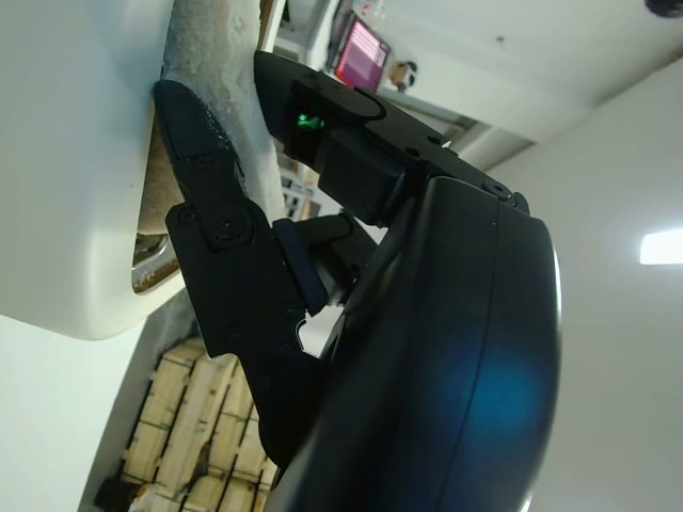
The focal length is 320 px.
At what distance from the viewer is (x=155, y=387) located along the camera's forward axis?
8.741 feet

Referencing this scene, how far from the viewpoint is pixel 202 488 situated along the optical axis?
2788 mm

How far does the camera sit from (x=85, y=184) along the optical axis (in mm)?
90

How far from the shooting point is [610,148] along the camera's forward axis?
2814mm

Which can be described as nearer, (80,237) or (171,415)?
(80,237)

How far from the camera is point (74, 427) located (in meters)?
0.41

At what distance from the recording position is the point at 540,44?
2575 millimetres

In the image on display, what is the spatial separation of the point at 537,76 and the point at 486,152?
160.2cm

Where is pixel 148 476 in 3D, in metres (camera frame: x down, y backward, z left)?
(1.746, -2.443, 1.402)

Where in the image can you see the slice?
(219, 75)

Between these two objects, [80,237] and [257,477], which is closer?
[80,237]

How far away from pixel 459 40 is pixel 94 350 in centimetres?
332.3

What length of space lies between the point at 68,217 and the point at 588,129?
4183mm

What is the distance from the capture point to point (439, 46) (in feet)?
9.29

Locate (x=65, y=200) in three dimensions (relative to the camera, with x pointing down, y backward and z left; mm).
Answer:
(-14, -90, 75)

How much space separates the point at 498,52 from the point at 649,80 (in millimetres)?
1250

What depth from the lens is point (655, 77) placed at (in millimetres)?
2499

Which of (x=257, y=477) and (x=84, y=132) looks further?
(x=257, y=477)
